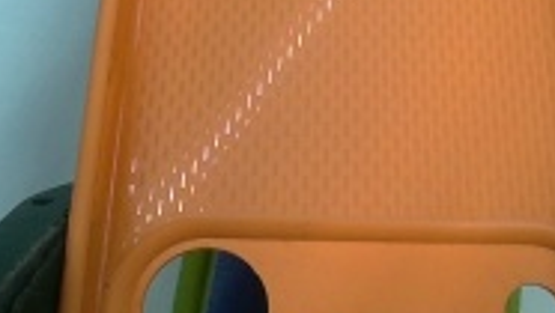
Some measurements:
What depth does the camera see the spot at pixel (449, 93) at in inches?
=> 3.4 inches
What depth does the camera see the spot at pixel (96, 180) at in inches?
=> 3.2 inches
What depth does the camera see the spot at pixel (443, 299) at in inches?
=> 3.1 inches
